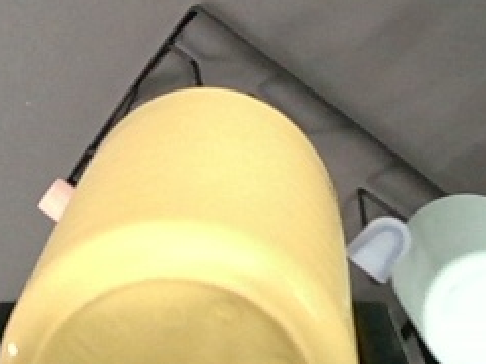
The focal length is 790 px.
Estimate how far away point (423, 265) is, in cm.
34.1
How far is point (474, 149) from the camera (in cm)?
46.5
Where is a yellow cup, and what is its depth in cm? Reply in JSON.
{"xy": [177, 362], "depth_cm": 12.6}
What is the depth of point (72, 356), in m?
0.13
